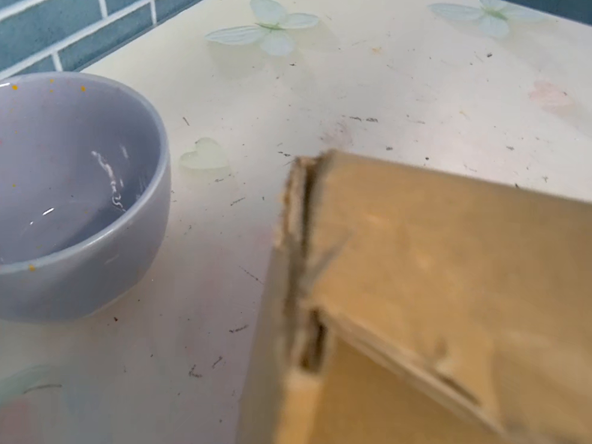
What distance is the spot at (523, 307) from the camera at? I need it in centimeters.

4.6 centimeters

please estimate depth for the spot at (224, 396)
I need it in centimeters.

18.4 centimeters

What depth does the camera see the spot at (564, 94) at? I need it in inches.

14.9 inches

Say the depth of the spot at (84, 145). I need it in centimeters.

21.4 centimeters

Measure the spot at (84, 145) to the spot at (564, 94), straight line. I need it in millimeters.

385 millimeters

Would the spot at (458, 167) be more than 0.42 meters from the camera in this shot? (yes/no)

No

